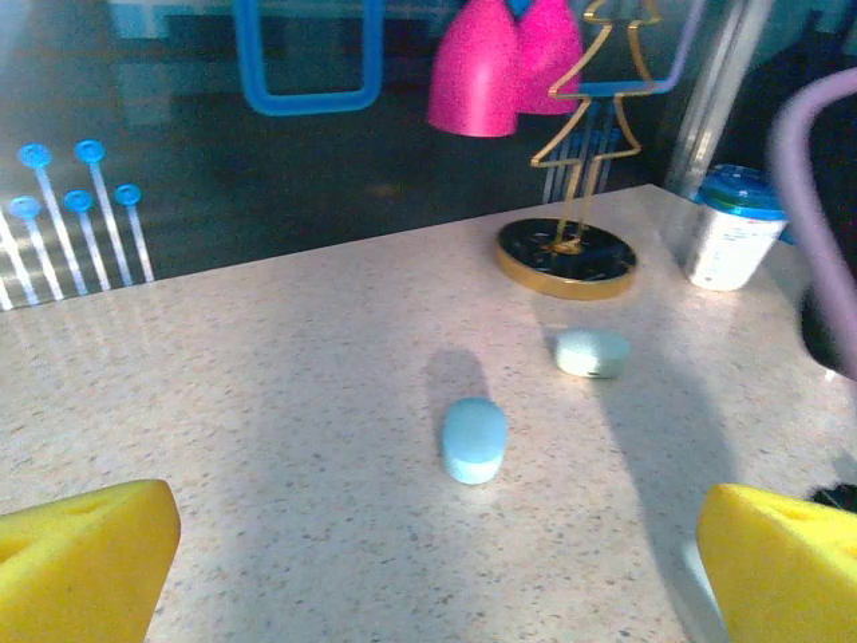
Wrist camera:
Relative to the camera, the pale-blue charging case at pixel (x=474, y=436) sits at a depth of 33 centimetres.
A grasp on the pale-blue charging case at pixel (x=474, y=436) requires a jaw opening of about 4 centimetres.
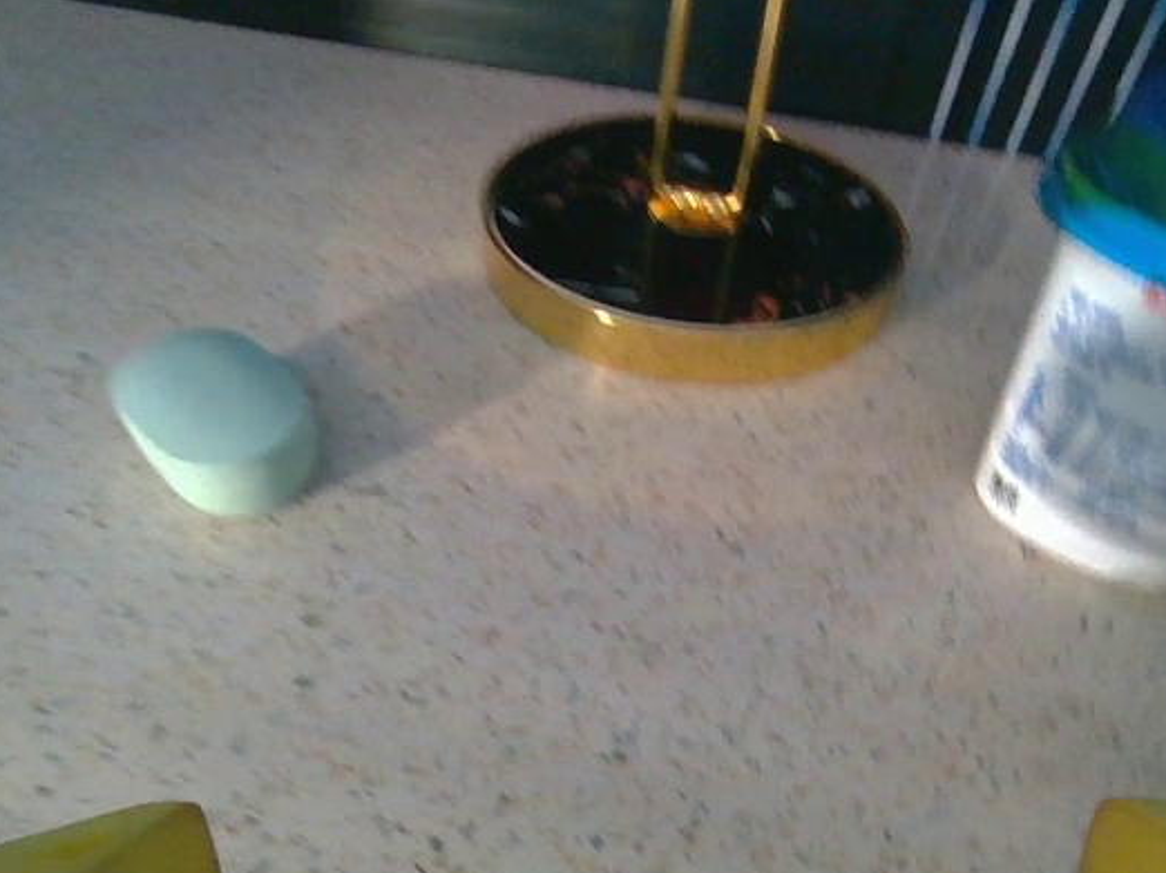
Relative to the camera, the pale green pebble-shaped plastic case at pixel (x=215, y=407) sits at a depth of 22 centimetres.
A grasp on the pale green pebble-shaped plastic case at pixel (x=215, y=407) requires a jaw opening of about 4 centimetres.
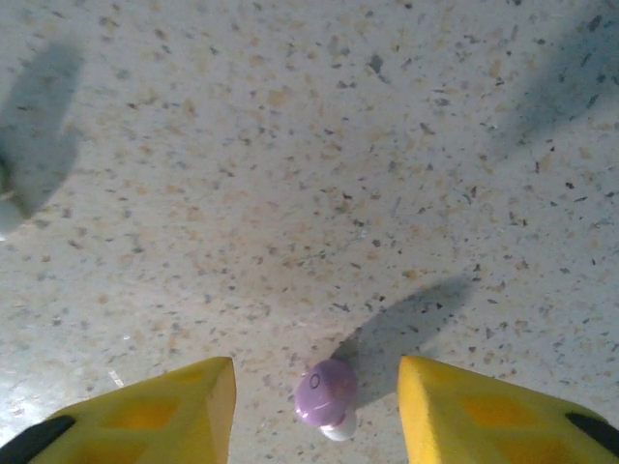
Relative to the camera, the purple earbud at pixel (x=325, y=396) sits at a depth of 11 centimetres.
A grasp on the purple earbud at pixel (x=325, y=396) requires a jaw opening of about 2 centimetres.
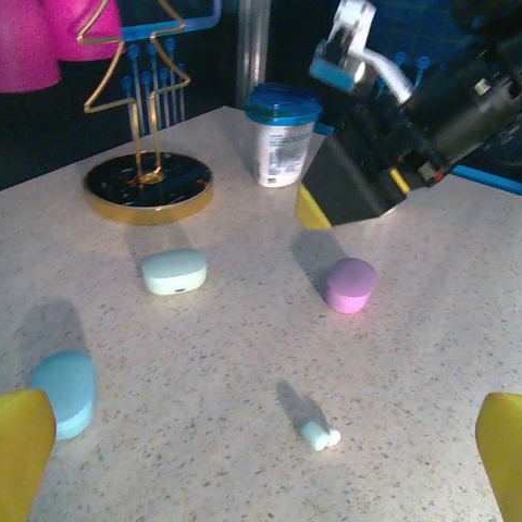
Relative to the camera, the blue-lidded cup at pixel (x=285, y=111) sits at a depth of 49 centimetres.
A grasp on the lilac charging case at pixel (x=352, y=276) requires a jaw opening of about 4 centimetres.
